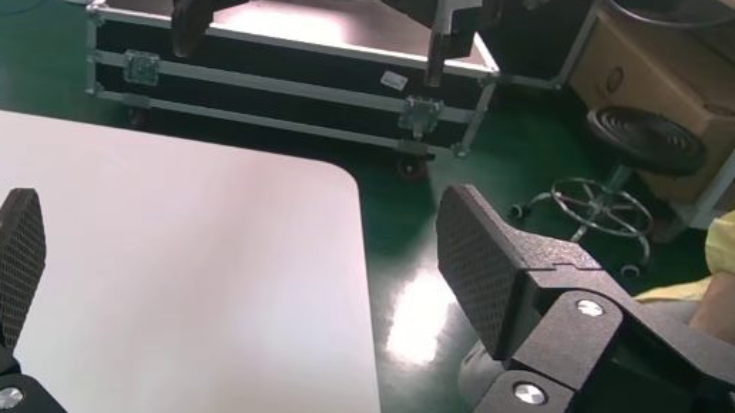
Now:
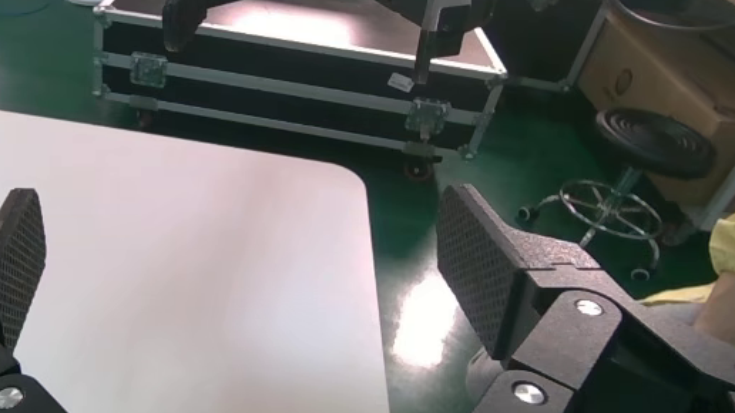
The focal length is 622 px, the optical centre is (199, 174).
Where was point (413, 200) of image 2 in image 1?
[405, 198]
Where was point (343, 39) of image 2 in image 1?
[337, 37]
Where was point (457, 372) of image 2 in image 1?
[450, 369]
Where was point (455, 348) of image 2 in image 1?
[447, 345]
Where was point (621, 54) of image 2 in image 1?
[613, 53]
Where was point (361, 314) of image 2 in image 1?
[353, 311]
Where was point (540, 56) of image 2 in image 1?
[533, 54]
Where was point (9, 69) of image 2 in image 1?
[2, 67]
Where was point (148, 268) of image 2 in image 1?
[141, 266]
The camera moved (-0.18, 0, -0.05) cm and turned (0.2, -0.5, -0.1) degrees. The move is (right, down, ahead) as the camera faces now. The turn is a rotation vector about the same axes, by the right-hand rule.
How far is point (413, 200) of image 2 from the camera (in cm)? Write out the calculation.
Match in image 1: (405, 198)
Lens distortion: small
Corrected for the turn = (405, 198) rotated by (-0.2, 0.5, 0.1) degrees = (411, 201)
Disparity in x = 411 - 413 = -2 px, too small to triangulate
Depth ≈ 207.5 cm
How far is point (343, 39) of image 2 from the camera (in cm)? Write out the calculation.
Match in image 1: (337, 37)
Lens distortion: small
Corrected for the turn = (337, 37) rotated by (-0.2, 0.5, 0.1) degrees = (343, 39)
Disparity in x = 343 - 343 = 0 px, too small to triangulate
Depth ≈ 185.1 cm
